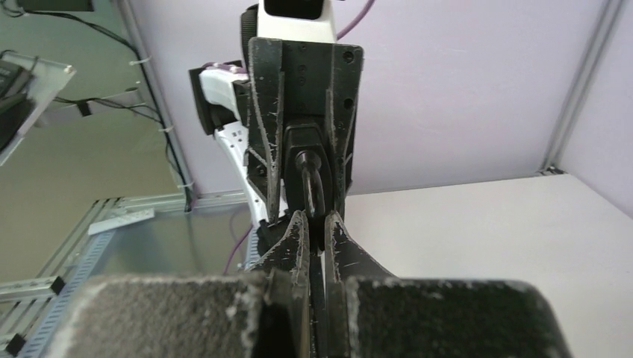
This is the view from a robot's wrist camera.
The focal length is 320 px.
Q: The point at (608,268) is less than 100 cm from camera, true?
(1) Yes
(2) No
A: 1
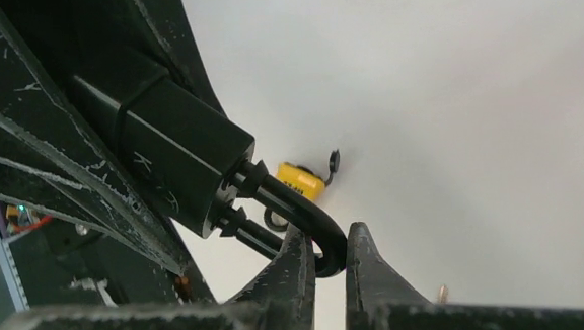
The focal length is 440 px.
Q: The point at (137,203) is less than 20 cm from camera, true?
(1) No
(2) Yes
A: 2
